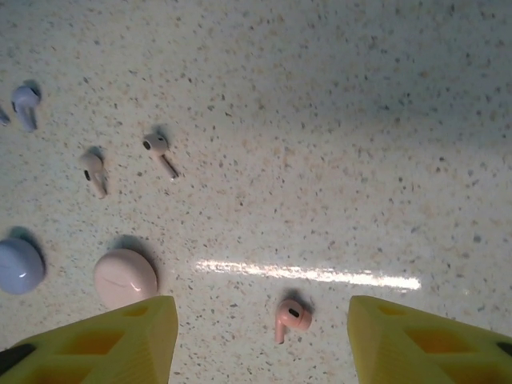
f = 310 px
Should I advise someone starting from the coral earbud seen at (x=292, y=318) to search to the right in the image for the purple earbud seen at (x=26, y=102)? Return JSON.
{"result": "no"}
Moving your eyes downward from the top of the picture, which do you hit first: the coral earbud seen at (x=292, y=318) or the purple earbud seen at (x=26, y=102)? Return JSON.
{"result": "the purple earbud"}
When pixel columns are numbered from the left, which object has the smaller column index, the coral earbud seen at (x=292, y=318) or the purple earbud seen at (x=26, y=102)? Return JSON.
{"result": "the purple earbud"}
